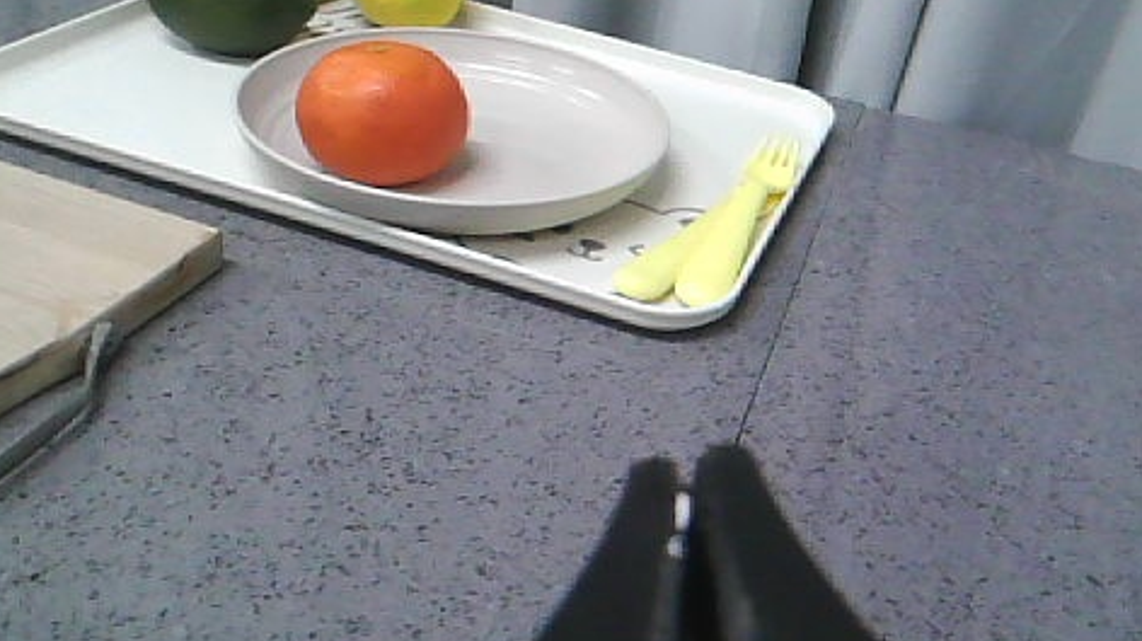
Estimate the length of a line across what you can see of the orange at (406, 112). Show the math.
True size: about 7.1 cm
Opposite edges: (296, 112), (468, 112)
Apparent size = 468 - 296 = 172 px
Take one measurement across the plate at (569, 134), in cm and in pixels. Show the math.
True size: about 19.5 cm
Opposite edges: (237, 118), (667, 145)
Apparent size = sqrt((667 - 237)^2 + (145 - 118)^2) = 431 px
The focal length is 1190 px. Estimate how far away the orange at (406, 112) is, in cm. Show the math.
Distance from the camera = focal length * true size / apparent size = 1190 * 7.1 / 172 = 49.1 cm
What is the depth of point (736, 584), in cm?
8.7
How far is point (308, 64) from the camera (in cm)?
59.5
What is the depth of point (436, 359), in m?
0.438
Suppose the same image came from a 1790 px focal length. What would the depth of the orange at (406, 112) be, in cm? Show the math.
Distance from the camera = focal length * true size / apparent size = 1790 * 7.1 / 172 = 73.9 cm
